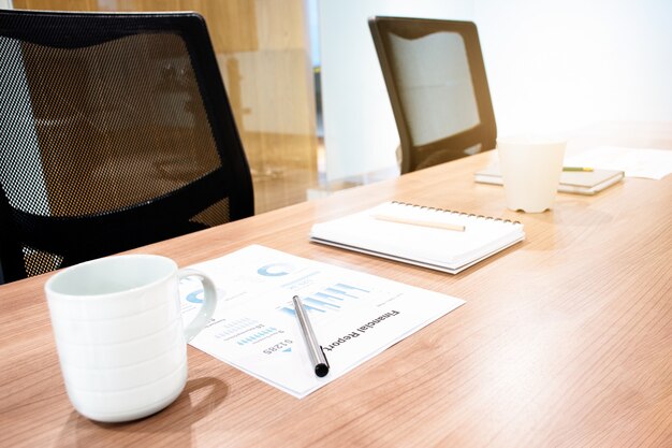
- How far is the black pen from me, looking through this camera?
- Looks like 3 feet.
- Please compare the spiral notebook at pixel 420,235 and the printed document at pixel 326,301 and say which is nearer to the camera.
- The printed document is closer.
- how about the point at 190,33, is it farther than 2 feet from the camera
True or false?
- True
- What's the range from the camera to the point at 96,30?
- About 5 feet from the camera.
